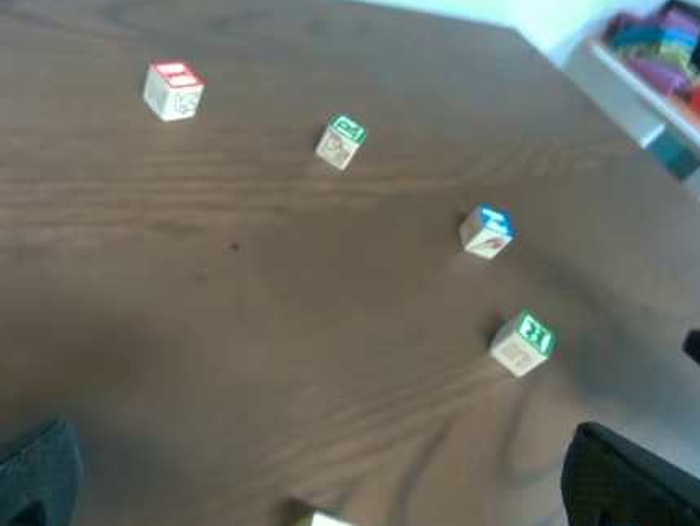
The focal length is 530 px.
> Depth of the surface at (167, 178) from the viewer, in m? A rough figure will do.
around 0.36 m
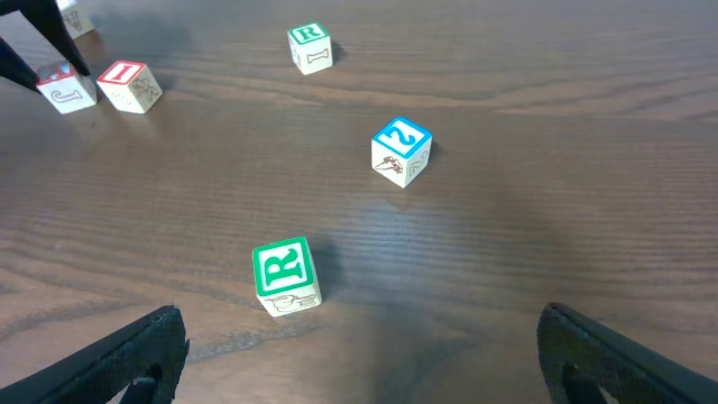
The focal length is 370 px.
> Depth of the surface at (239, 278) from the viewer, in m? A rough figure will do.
around 0.22 m
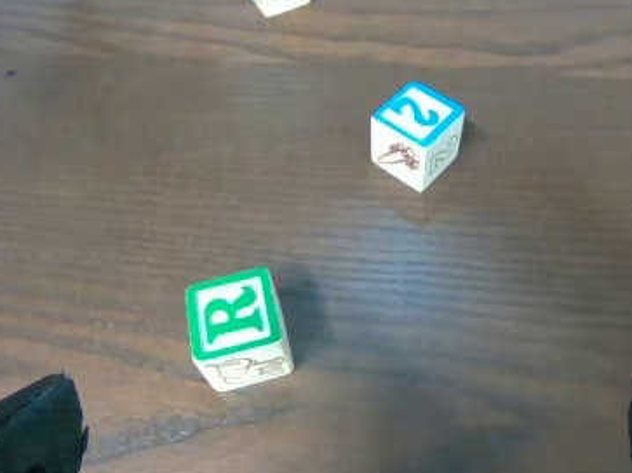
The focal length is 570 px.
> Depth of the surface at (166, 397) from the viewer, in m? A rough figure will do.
around 0.21 m
